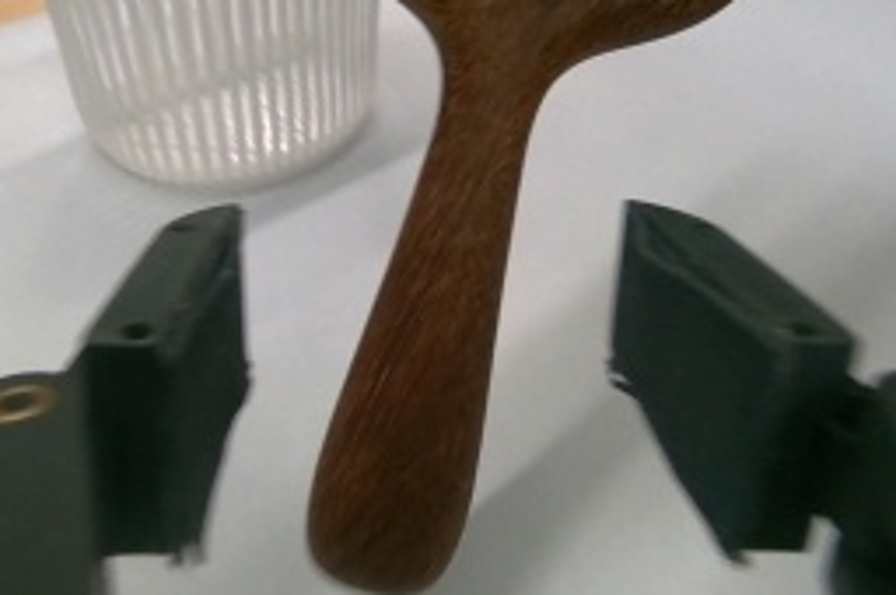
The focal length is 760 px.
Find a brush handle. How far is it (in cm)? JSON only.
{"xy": [397, 467], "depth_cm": 13.3}
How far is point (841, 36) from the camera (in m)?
0.403
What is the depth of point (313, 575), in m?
0.180
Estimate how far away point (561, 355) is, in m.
0.233
